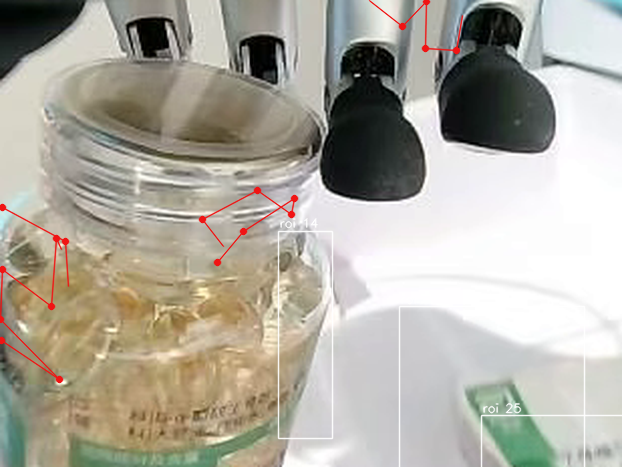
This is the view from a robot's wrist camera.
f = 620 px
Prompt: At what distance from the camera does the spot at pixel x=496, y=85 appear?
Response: 97 mm

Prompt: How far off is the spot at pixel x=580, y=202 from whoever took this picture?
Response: 461 mm

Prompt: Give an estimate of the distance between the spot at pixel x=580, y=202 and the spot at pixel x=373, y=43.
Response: 400 mm

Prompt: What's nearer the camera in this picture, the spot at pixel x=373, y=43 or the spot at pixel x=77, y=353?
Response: the spot at pixel x=77, y=353

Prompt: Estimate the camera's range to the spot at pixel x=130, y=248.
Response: 84 mm

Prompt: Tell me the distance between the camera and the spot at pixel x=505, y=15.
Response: 102 mm

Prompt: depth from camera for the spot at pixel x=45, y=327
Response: 84 mm

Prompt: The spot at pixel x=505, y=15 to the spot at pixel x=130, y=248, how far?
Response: 71 mm

